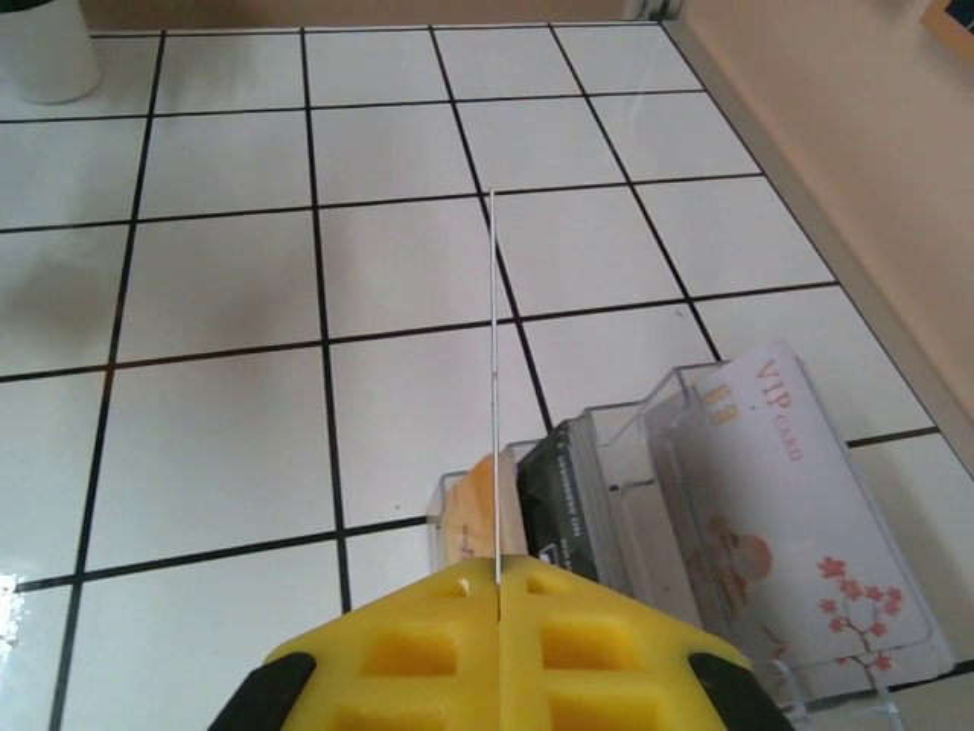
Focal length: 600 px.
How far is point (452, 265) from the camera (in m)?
0.34
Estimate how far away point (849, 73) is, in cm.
37.8
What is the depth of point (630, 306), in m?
0.33
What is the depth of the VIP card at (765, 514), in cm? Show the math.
True span ≈ 8.1 cm
Edge pixels: (698, 383), (839, 658)
Span in pixels = sqrt((839 - 698)^2 + (658 - 383)^2) = 309 px
Distance from the camera = focal length * true span / span in pixels = 600 * 8.1 / 309 = 15.7 cm
